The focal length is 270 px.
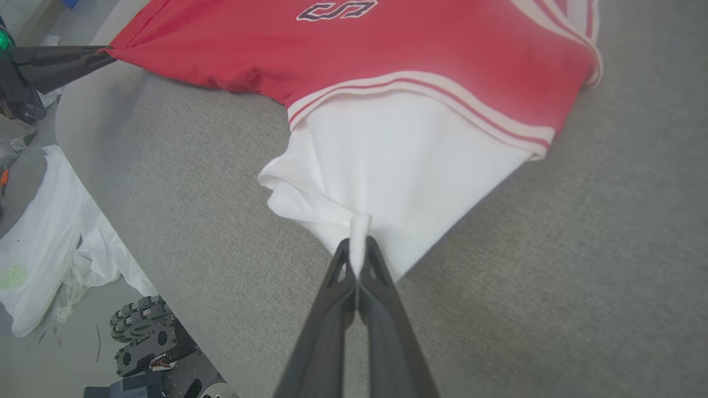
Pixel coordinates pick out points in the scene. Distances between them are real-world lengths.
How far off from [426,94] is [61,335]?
1158mm

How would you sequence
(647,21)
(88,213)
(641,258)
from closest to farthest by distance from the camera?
1. (641,258)
2. (647,21)
3. (88,213)

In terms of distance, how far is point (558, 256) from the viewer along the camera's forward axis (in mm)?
141

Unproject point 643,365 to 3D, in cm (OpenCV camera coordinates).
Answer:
(13.5, 6.7, 11.9)

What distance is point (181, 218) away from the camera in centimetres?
26.0

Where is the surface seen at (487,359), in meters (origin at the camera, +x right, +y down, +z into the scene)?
(0.070, 0.072, 0.140)

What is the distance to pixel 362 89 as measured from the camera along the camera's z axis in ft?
0.54

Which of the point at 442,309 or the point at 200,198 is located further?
the point at 200,198

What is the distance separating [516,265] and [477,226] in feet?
0.10

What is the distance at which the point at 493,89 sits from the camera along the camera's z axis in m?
0.14

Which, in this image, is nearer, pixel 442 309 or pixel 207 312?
pixel 442 309

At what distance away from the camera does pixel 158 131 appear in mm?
300

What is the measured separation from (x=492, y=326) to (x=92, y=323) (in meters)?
1.00

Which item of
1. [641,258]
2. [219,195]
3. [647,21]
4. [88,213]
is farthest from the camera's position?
[88,213]

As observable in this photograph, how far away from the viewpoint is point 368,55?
0.589ft

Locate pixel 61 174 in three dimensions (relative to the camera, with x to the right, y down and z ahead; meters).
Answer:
(-1.024, -0.166, 0.913)

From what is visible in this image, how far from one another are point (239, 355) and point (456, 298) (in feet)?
0.52

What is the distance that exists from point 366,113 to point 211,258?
0.18m

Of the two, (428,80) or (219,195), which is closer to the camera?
(428,80)

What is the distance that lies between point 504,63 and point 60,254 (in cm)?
118.5

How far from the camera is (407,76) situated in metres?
0.16

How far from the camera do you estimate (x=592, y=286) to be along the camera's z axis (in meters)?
0.13

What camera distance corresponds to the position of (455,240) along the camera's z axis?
0.524 feet
